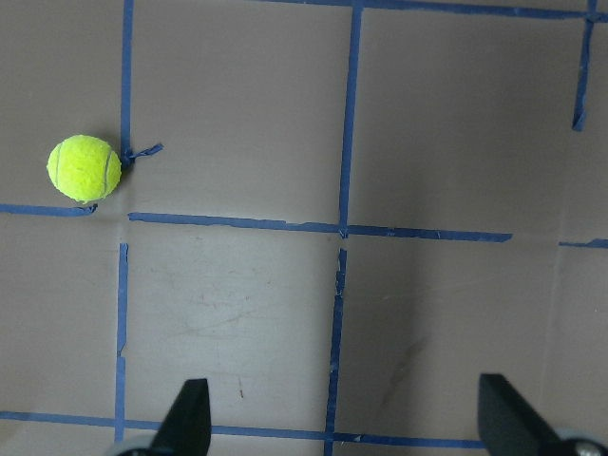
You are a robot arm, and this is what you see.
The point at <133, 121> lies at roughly 470 millimeters from the camera.
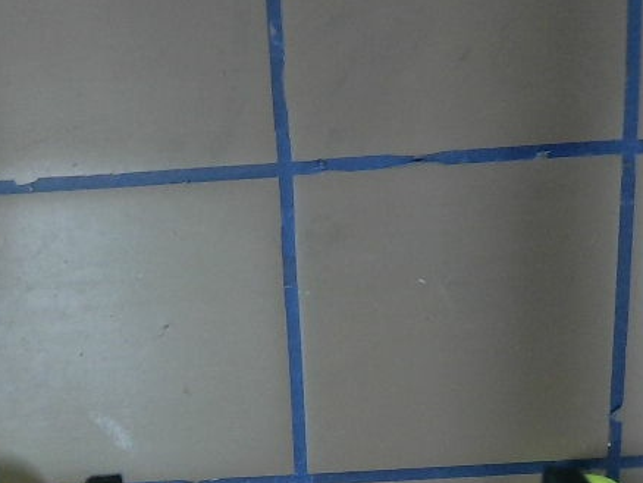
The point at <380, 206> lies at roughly 483 millimeters from the camera.
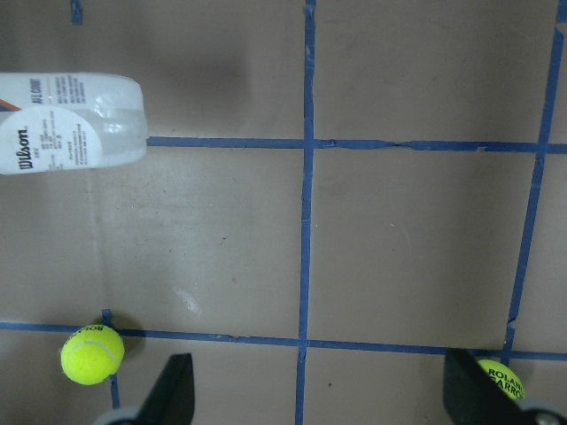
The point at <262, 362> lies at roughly 510 millimeters from the camera.
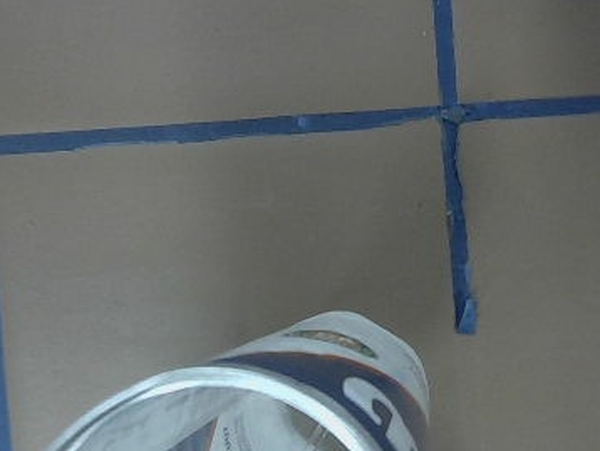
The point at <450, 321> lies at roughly 407 millimeters from the camera.
